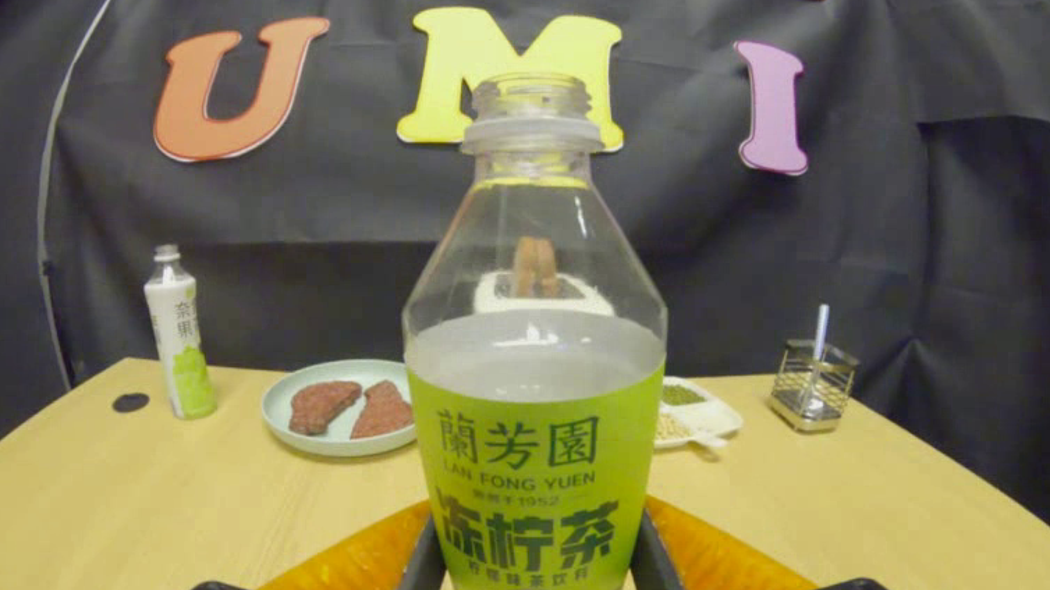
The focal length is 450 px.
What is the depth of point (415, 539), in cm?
11.8
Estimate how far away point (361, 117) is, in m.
0.520
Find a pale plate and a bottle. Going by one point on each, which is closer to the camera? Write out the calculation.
Pale plate: pixel (365, 372), depth ≈ 51.8 cm
Bottle: pixel (532, 306), depth ≈ 9.1 cm
Comparison: 9.1 < 51.8
Answer: bottle
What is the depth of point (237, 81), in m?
0.451
